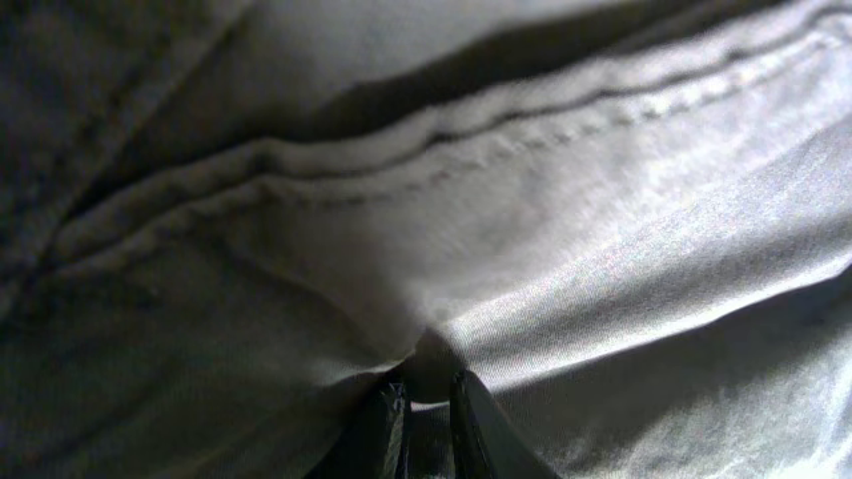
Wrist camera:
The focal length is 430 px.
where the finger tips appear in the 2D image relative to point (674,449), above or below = above
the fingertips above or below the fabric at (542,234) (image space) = below
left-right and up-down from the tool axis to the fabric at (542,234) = right: 3 centimetres; up: 3 centimetres
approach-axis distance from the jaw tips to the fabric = 2 centimetres
